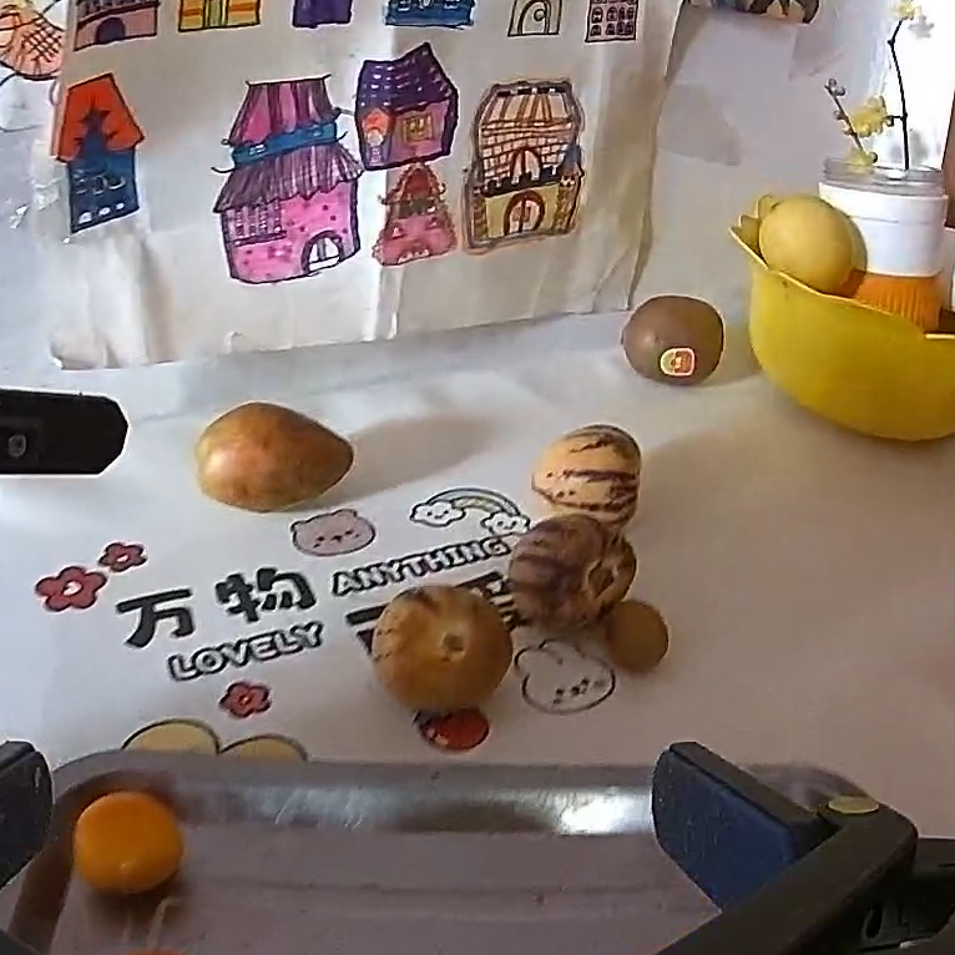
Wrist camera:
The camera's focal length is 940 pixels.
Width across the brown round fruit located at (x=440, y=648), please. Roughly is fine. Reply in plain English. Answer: I'd say 2 inches.
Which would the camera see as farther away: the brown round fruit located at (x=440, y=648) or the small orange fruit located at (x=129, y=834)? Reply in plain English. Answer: The brown round fruit is farther.
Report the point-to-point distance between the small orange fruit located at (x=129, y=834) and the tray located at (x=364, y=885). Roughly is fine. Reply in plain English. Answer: That's roughly 3 inches.
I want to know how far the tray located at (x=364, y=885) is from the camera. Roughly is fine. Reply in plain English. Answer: I'd say 11 inches.
